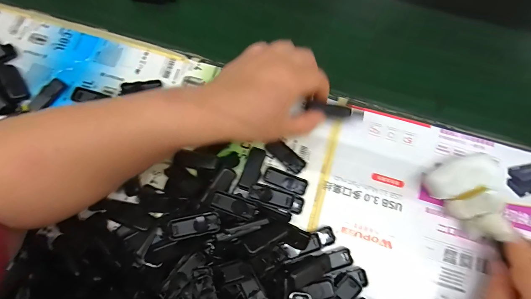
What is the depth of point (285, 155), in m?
0.291
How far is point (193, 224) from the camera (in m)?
0.254
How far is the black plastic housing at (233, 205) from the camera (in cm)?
26.3
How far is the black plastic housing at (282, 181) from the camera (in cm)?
28.3
